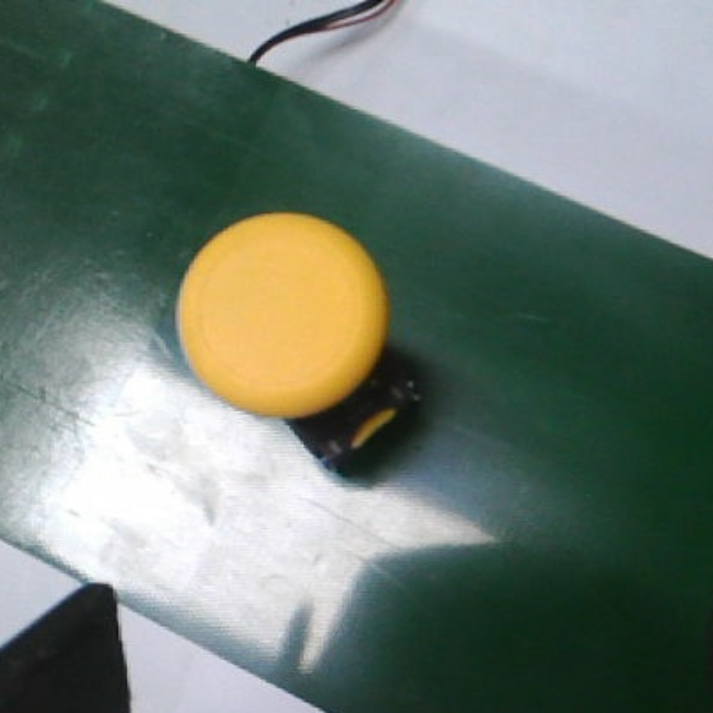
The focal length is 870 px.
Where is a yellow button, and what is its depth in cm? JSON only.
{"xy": [283, 299], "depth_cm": 15.6}
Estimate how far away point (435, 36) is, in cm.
32.1
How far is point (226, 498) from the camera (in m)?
0.22
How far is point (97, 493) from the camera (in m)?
0.22
